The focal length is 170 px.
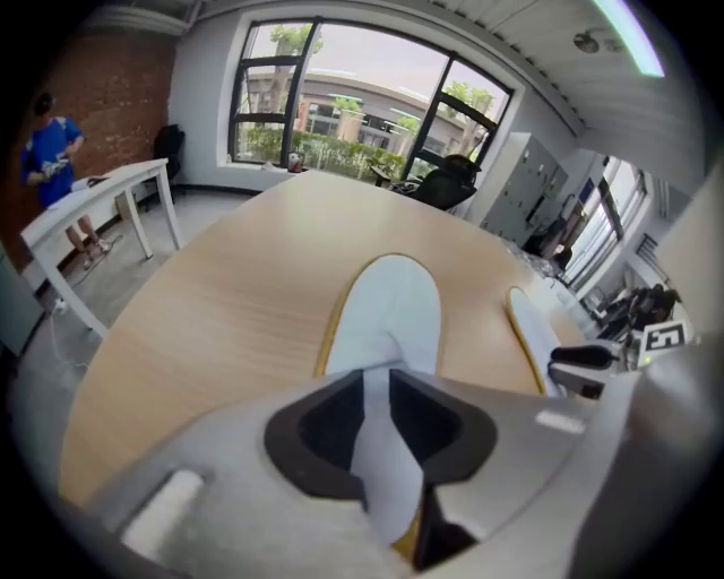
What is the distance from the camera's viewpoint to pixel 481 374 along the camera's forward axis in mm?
139

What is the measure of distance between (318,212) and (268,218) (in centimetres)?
9.1

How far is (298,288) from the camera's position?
0.499ft

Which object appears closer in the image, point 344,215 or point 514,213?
point 344,215

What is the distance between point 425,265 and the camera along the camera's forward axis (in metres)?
0.258

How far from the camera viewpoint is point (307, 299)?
14.7cm

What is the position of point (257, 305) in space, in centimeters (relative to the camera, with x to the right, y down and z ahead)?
(-9.2, 1.7, 12.6)

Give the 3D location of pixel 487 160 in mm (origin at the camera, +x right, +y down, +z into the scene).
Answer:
(1513, -1618, 1620)

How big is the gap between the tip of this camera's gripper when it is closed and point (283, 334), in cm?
7.4

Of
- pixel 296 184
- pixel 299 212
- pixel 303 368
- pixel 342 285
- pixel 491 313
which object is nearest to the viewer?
pixel 303 368

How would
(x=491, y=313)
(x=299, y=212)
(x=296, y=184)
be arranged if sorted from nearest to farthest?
1. (x=491, y=313)
2. (x=299, y=212)
3. (x=296, y=184)

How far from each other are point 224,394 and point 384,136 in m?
2.539

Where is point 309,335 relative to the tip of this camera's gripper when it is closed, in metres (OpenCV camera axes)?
(-0.054, -0.015, 0.014)

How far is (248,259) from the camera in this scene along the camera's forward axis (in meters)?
0.158

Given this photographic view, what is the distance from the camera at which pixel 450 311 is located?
0.643ft

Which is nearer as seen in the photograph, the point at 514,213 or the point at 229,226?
the point at 229,226

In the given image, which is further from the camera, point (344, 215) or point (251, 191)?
point (251, 191)

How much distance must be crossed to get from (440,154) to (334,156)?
1.389m

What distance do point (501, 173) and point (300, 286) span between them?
2.357 m

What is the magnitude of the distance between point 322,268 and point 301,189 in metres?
0.295

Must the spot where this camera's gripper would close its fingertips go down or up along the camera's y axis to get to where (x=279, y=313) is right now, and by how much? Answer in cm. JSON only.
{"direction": "up", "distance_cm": 3.1}

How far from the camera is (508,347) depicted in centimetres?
17.8

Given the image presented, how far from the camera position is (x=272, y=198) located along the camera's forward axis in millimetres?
287

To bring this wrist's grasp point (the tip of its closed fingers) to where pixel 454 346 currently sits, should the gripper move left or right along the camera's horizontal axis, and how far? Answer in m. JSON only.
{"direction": "right", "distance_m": 0.079}

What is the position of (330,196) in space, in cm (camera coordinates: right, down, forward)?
(-8.9, -21.1, 36.7)

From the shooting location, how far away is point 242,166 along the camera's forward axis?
1.636m

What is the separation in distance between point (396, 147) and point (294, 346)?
2.502 m
